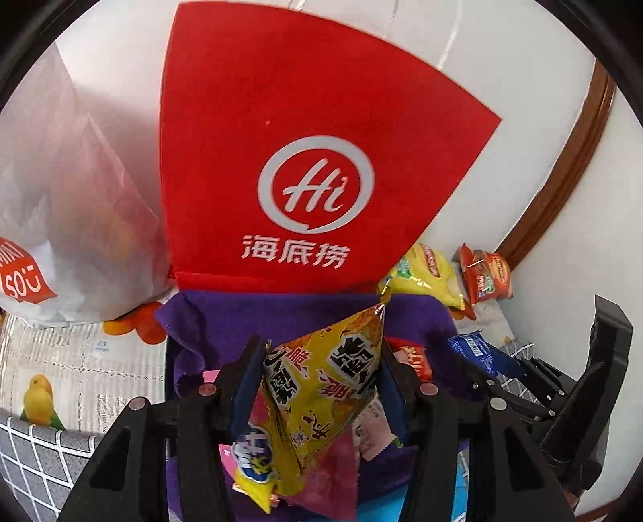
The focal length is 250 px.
**Which is nearer in depth, the yellow triangular snack bag seen at (x=326, y=386) or the red paper bag seen at (x=306, y=181)?
A: the red paper bag B: the yellow triangular snack bag**
B

**At what distance from the camera does the purple cloth-lined bin seen at (x=281, y=313) appear?
A: 15 centimetres B: 26 centimetres**
B

**For this image, is point (x=260, y=117) less than 6.1 centimetres away from the camera?
A: No B: Yes**
A

**Is point (x=433, y=373) further away from the camera than point (x=517, y=278)?
A: Yes B: No**
B

**From the camera's point of view, which is nearer: point (x=479, y=316) or point (x=197, y=331)?
A: point (x=479, y=316) B: point (x=197, y=331)**
B

**Less than 10 centimetres between the lens and point (x=314, y=240)?
A: No B: Yes**
A

**From the viewpoint of this shot, is point (x=172, y=317) under 39 centimetres away?
A: Yes B: No**
A

**dist the red paper bag seen at (x=306, y=181) to the purple cloth-lined bin seen at (x=281, y=313)?
A: 30 centimetres B: 7 centimetres C: 3 centimetres D: 14 centimetres**
D

